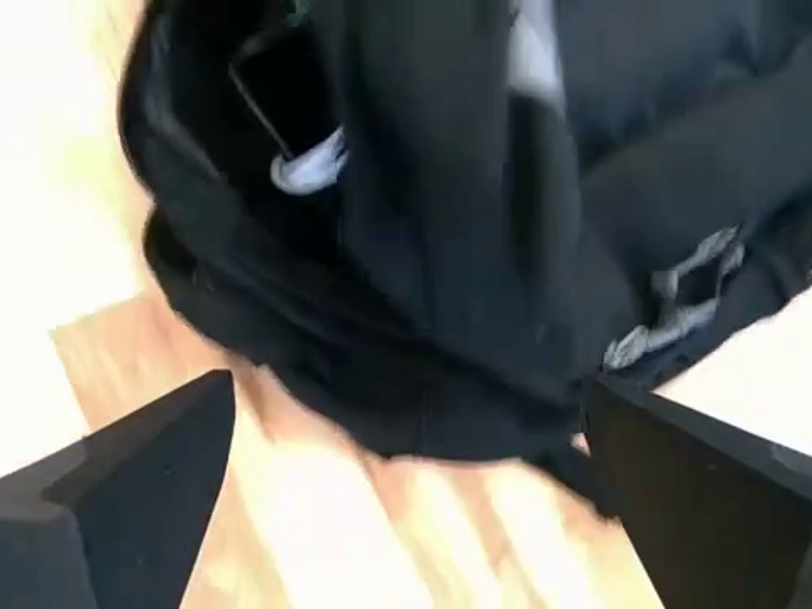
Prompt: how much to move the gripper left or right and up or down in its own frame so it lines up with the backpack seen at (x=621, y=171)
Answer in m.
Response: right: 0.109 and up: 0.025

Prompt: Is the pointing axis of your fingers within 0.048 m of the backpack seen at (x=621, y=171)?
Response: no

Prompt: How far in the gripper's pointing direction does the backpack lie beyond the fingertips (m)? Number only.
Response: 0.164

